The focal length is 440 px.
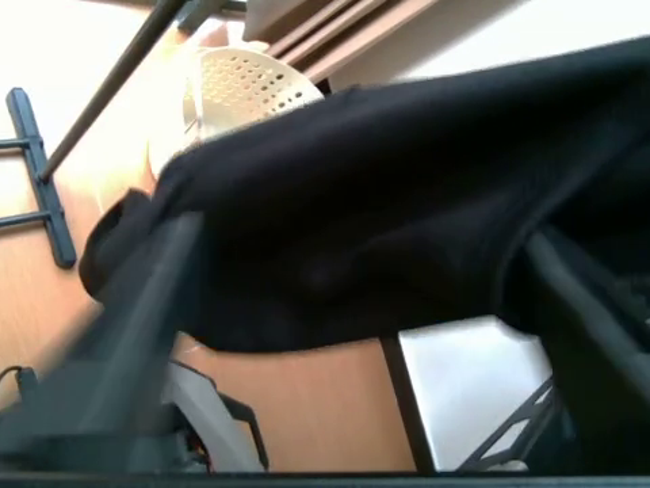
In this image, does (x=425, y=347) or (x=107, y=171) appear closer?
(x=107, y=171)

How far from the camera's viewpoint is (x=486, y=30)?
1059 mm

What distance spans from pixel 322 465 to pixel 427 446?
1.483ft

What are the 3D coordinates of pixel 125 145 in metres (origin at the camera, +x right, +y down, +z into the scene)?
(-0.514, -0.253, 1.124)

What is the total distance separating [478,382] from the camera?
4.662 feet

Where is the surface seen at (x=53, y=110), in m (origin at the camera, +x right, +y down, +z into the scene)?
(-0.634, -0.312, 1.013)

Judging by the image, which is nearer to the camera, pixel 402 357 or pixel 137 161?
pixel 137 161

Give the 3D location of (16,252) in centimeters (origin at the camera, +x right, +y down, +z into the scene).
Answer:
(-65.6, 1.9, 92.3)

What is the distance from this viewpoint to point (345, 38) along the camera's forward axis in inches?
47.80

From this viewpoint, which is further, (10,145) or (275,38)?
(275,38)

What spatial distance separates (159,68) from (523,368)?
1372mm

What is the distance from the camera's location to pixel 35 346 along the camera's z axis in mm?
918

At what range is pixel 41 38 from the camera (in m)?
1.020

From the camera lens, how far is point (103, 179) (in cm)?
107.1

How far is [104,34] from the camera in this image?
112.4 cm

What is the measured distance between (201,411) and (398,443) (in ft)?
3.232

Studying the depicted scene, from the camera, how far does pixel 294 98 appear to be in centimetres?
114.8

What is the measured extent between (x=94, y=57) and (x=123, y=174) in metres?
0.303

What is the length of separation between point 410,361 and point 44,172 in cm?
127.7

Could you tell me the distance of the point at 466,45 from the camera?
1100 mm

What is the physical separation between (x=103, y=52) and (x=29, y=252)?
548mm
